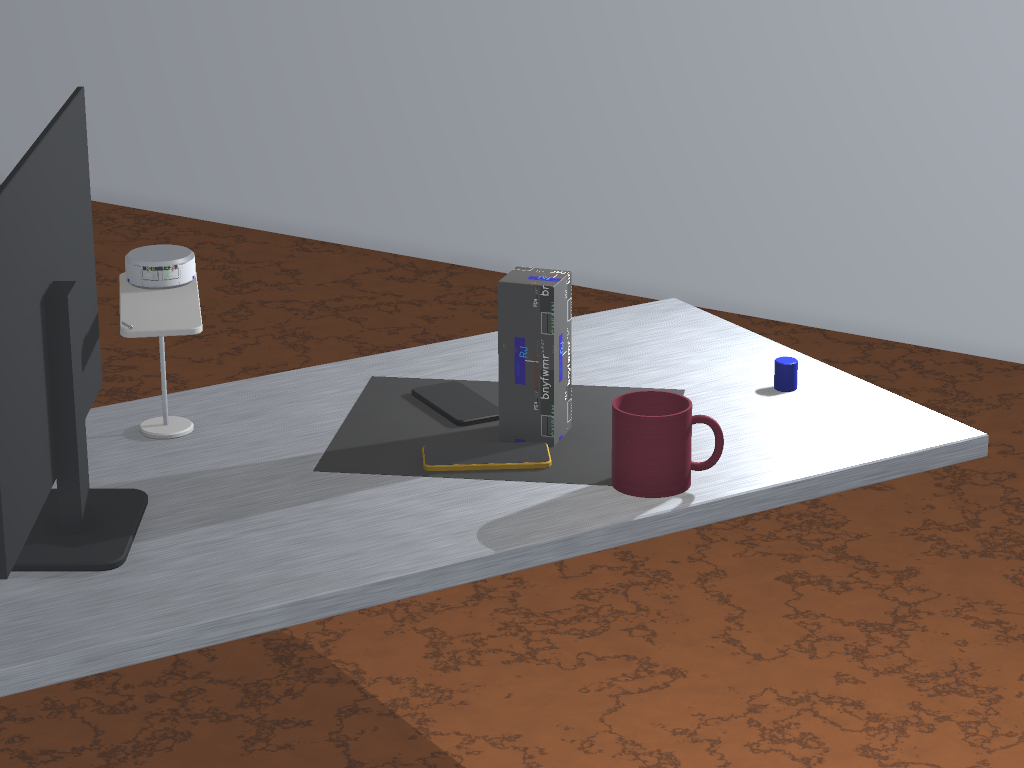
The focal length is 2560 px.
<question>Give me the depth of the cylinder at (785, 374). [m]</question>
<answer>3.23 metres.</answer>
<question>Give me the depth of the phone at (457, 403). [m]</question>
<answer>3.18 metres.</answer>
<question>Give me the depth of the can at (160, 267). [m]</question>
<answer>3.08 metres.</answer>
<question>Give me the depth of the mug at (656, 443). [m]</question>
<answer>2.87 metres.</answer>
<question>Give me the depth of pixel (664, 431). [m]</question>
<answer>2.87 metres.</answer>
